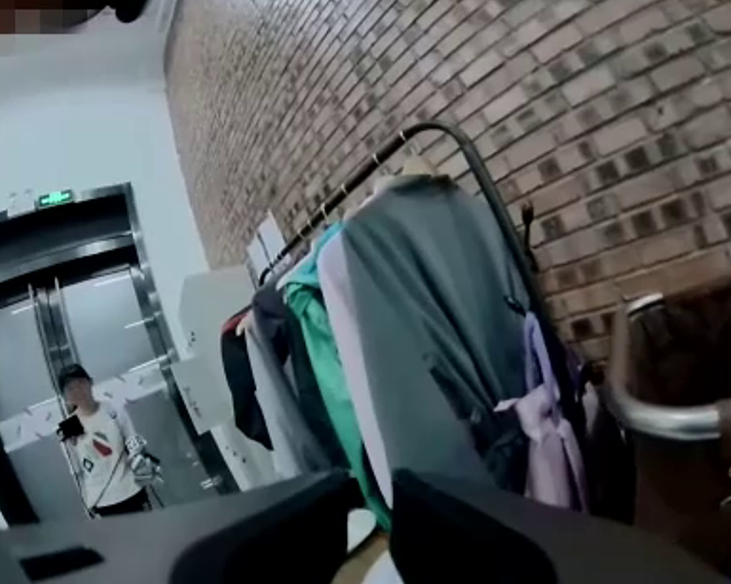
what is distance of the spot at pixel (283,109) to the camera
a: 117.7 cm
b: 177.9 cm
a
what is distance of the spot at pixel (430,148) to the camera
a: 74.8 cm
b: 116.9 cm
a
what is distance of the spot at pixel (553,190) to the camera
a: 111.7 cm
b: 158.5 cm
c: 55.5 cm
d: 78.7 cm
c
what is distance of the spot at pixel (337,452) to the camera
a: 88.2 cm
b: 62.1 cm
b
what is distance of the spot at pixel (171,196) to the camera
a: 170.5 cm
b: 261.3 cm
c: 111.2 cm
b
what is distance of the spot at pixel (238,260) to the camera
a: 341.7 cm
b: 599.8 cm
c: 194.6 cm
c
